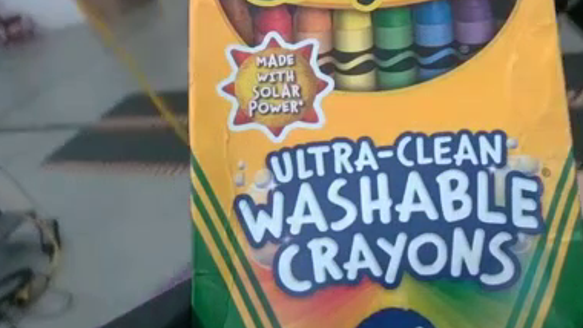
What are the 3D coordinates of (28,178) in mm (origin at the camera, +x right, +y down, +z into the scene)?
(-1732, 106, 3453)

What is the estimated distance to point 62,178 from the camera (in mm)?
3289

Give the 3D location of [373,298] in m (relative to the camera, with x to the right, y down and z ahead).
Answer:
(0.014, 0.023, 0.082)

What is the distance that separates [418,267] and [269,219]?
0.027m

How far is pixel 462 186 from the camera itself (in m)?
0.086

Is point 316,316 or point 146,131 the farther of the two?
point 146,131

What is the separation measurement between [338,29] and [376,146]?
0.024 metres

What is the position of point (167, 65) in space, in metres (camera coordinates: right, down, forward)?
(-1.016, -0.815, 4.336)

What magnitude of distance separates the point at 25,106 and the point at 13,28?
1.568m

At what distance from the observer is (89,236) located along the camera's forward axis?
102.47 inches

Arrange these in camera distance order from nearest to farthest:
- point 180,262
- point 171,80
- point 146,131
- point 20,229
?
point 180,262 < point 20,229 < point 146,131 < point 171,80

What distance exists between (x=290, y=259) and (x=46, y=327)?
2.352 m

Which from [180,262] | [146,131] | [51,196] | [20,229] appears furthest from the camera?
[146,131]

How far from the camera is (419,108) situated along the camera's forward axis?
92mm

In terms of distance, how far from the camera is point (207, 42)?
0.326 ft

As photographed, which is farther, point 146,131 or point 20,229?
point 146,131

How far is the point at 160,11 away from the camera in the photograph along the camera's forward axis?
218.73 inches

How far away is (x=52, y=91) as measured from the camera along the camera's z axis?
484.6cm

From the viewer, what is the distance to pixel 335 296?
0.083 meters

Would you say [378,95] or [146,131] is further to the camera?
[146,131]

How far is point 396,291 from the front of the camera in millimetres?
82

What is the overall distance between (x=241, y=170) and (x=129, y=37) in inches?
222.03

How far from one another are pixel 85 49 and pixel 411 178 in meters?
5.957
